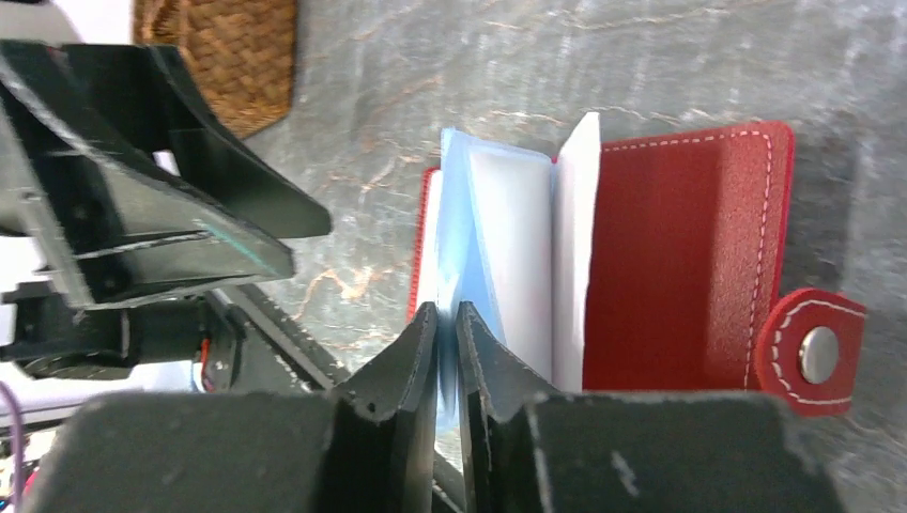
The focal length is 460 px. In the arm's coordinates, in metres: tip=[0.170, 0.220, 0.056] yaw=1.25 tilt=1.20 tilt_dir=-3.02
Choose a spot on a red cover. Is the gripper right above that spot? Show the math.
Red cover: pixel (674, 257)
Spot straight below the gripper: (536, 311)
Gap right in the picture ≈ 0.059 m
Gap up in the picture ≈ 0.015 m
Picture right, in the arm's axes = (cos(yaw), sin(yaw)) = (cos(1.25), sin(1.25)) = (0.315, 0.949)
Picture up, in the arm's axes = (-sin(yaw), cos(yaw)) = (-0.949, 0.315)
Move = gap right × picture right + gap up × picture up = 0.059 × (0.315, 0.949) + 0.015 × (-0.949, 0.315) = (0.004, 0.061) m
New position = tip + move = (0.170, 0.220) + (0.004, 0.061) = (0.174, 0.281) m
Length of the move = √(0.004² + 0.061²) = 0.061 m
Lined up (within 0.02 m)? 0.061 ≥ 0.02, so no
